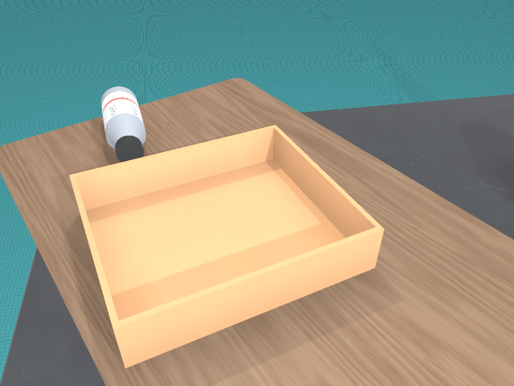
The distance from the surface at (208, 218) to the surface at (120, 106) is 0.196 metres.
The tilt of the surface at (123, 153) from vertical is 0 degrees.
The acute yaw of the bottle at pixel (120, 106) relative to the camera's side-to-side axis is 71 degrees.
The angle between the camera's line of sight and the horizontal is 38 degrees.
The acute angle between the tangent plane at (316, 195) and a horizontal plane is 90 degrees.
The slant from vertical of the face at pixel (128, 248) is 90 degrees.
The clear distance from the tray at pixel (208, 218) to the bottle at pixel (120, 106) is 0.049 metres.
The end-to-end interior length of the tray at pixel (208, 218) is 0.211 metres.
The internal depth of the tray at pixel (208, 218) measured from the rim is 0.042 metres.
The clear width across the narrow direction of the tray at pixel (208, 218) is 0.180 metres.
